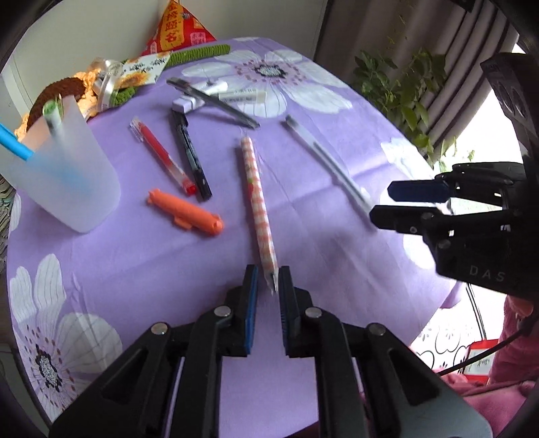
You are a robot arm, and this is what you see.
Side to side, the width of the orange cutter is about 2cm.
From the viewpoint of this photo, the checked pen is 15cm away.
